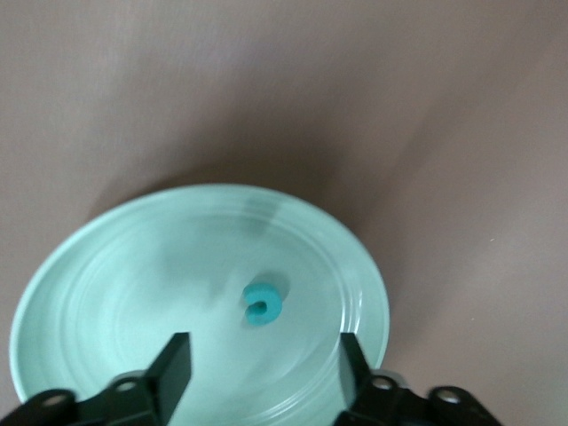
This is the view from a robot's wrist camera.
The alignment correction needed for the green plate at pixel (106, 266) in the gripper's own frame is 81 millimeters to the left and 36 millimeters up.
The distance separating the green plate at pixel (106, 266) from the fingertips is 89 millimeters.
